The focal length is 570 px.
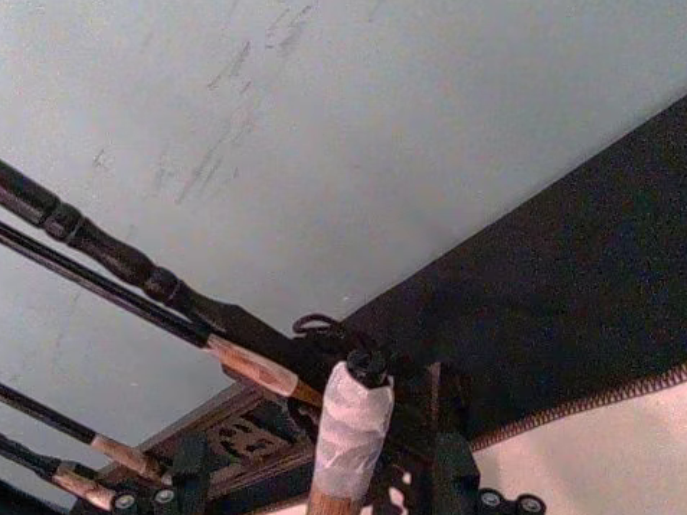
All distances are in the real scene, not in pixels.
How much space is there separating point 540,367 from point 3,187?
0.753ft

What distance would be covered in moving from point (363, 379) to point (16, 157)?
0.375 metres

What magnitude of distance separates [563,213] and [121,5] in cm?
26.3

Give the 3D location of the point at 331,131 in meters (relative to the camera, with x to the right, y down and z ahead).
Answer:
(-0.007, -0.075, 0.340)

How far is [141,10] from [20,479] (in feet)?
2.922

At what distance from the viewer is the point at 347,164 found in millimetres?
355

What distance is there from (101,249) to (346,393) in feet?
0.399

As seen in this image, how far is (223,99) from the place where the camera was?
33.4cm

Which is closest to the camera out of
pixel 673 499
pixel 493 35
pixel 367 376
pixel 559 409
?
pixel 367 376

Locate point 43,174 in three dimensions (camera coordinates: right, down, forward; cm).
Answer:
(-21.8, -6.0, 39.6)

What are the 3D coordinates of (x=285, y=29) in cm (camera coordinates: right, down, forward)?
(-3.1, -12.0, 29.9)

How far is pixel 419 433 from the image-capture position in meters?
0.256

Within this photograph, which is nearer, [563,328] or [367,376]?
[367,376]

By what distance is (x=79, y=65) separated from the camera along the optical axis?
32.9 centimetres

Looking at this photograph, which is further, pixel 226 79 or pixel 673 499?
pixel 226 79

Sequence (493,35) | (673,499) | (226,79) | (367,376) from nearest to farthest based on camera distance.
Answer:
(367,376) → (673,499) → (493,35) → (226,79)

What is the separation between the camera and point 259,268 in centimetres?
43.3

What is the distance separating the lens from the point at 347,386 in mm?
114

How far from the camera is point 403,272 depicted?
0.414 m

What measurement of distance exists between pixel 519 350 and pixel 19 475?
2.997 ft

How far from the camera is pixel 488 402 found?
276 mm

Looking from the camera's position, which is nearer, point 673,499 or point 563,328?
point 673,499

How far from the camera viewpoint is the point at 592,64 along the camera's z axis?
29.2 cm
